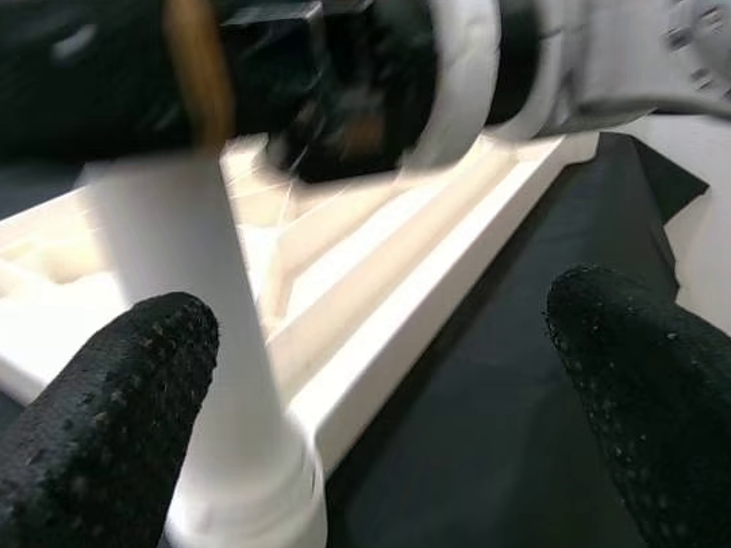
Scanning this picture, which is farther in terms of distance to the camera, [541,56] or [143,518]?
[541,56]

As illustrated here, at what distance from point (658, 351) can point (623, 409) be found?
11mm

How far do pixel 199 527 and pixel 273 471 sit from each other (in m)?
0.027

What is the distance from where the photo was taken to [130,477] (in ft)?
0.214

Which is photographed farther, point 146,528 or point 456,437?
point 456,437

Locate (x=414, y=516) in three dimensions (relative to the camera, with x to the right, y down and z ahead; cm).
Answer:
(1.8, 9.2, 21.0)

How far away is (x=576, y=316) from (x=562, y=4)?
3.78 inches

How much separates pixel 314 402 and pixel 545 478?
10.0 centimetres

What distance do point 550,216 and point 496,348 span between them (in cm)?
18.6

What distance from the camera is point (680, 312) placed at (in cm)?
8.0

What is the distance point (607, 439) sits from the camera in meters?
0.084

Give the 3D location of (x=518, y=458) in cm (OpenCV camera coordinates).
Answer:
(6.4, 7.7, 23.2)

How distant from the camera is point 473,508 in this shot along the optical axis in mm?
212

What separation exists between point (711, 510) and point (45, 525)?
0.073m

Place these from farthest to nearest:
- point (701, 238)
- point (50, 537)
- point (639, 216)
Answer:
point (701, 238)
point (639, 216)
point (50, 537)

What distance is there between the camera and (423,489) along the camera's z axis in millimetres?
221

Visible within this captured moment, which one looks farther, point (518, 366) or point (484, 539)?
point (518, 366)

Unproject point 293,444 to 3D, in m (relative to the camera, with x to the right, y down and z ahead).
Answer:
(-0.024, 0.058, 0.186)

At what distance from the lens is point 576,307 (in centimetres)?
9.2

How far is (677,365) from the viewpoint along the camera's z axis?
70 millimetres

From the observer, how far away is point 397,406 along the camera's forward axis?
0.259m

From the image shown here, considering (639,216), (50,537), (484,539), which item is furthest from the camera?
(639,216)

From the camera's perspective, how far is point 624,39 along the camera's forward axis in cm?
14.6
